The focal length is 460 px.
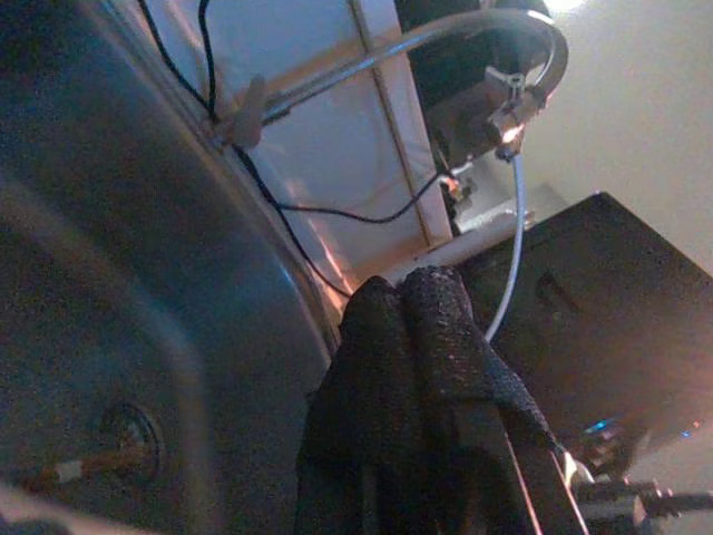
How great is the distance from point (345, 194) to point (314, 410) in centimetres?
59.1

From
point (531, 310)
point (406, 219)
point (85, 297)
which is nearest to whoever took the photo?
point (85, 297)

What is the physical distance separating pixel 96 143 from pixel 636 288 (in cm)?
60.5

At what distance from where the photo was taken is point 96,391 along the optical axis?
0.411 meters

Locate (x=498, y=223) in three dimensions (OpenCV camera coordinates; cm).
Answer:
(19.8, -6.9, 64.4)

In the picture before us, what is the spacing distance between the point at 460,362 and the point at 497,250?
599 mm

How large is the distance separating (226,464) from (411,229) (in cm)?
43.4

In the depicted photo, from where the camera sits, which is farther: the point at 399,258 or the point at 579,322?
the point at 399,258

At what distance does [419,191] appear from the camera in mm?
649

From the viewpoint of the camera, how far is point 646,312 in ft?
1.733

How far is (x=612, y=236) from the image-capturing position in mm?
590

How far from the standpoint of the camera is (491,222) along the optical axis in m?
0.653

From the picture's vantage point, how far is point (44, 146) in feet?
1.190

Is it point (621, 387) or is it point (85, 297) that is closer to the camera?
point (85, 297)

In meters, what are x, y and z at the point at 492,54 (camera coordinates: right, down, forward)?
(0.183, -0.303, 0.615)

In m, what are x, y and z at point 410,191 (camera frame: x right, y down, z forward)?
(0.073, -0.119, 0.660)

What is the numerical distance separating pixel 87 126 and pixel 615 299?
59.1 cm

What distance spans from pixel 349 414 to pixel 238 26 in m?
0.484

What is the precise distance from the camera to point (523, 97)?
0.337 m

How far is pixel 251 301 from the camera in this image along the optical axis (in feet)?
1.779

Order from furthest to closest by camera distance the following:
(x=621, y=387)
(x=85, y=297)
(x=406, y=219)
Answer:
(x=406, y=219) > (x=621, y=387) > (x=85, y=297)

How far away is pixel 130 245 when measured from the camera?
0.455 metres

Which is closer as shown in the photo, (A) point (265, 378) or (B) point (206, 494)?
(B) point (206, 494)
